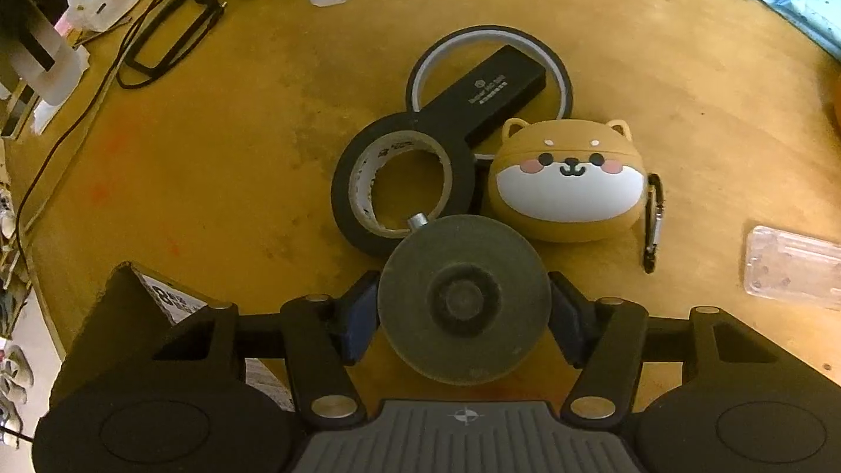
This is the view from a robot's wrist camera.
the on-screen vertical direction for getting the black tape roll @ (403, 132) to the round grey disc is down
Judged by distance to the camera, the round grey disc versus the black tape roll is closer.
